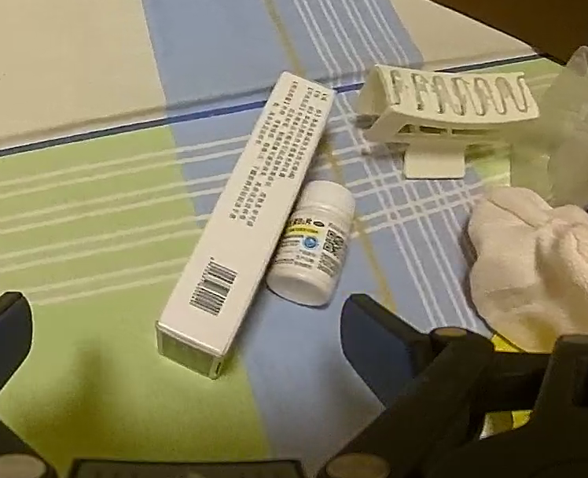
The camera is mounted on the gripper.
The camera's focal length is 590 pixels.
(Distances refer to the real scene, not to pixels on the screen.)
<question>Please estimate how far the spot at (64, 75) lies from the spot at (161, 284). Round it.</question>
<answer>10 cm</answer>
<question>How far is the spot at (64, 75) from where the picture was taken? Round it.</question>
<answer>22 cm</answer>
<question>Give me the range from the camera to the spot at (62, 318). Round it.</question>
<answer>19 cm</answer>
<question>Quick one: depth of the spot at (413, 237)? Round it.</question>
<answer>23 cm</answer>
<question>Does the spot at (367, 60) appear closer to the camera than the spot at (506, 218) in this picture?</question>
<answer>no</answer>
